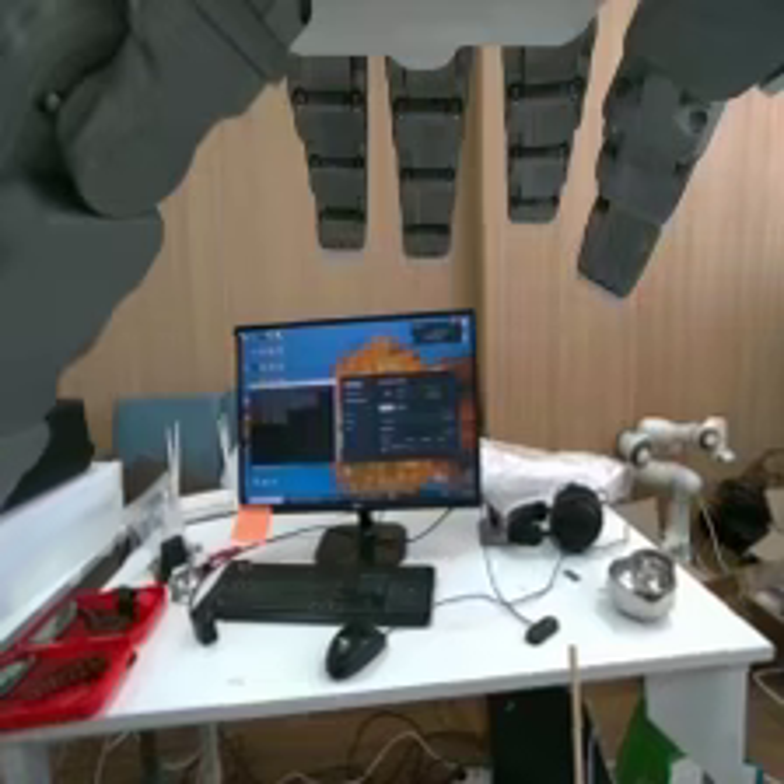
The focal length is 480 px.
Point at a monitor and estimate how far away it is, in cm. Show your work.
Location: (379, 411)
Endpoints: (240, 424), (478, 412)
Apparent span = sqrt((478 - 240)**2 + (424 - 412)**2) = 238 px
Physical span ~ 53.2 cm
Depth = focal length * physical span / apparent span = 480 * 53.2 / 238 = 107.3 cm
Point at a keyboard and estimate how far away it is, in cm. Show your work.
Location: (243, 593)
Endpoints: (212, 590), (432, 597)
Apparent span = sqrt((432 - 212)**2 + (597 - 590)**2) = 220 px
Physical span ~ 43.2 cm
Depth = focal length * physical span / apparent span = 480 * 43.2 / 220 = 94.3 cm
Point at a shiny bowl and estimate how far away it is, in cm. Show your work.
Location: (642, 582)
Endpoints: (642, 551), (642, 621)
Apparent span = 621 - 551 = 70 px
Physical span ~ 11.7 cm
Depth = focal length * physical span / apparent span = 480 * 11.7 / 70 = 80.2 cm
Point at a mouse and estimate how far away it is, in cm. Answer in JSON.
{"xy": [355, 645], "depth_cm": 74.0}
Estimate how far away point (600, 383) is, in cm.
259.5
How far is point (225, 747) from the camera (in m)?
1.642
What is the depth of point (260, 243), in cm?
266.4
